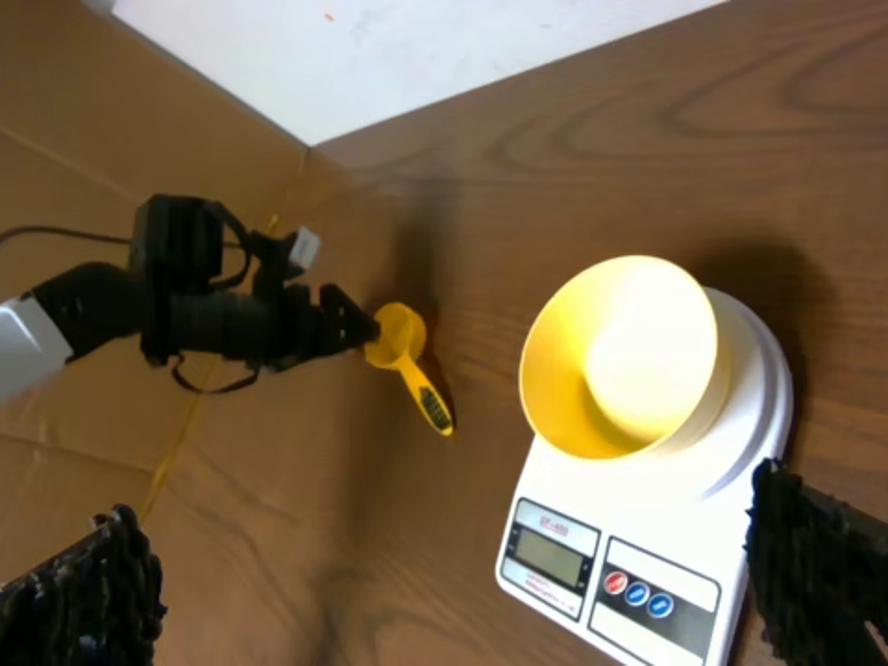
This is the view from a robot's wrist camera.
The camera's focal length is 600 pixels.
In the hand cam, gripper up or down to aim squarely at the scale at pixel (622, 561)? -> down
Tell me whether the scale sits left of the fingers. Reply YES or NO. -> NO
